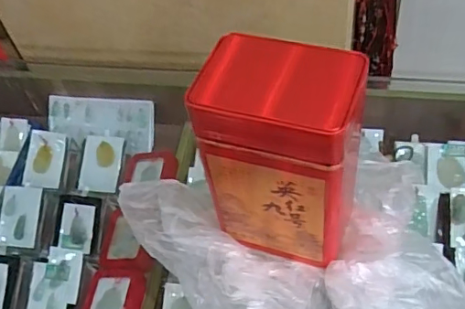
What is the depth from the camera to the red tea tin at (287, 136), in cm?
46.3
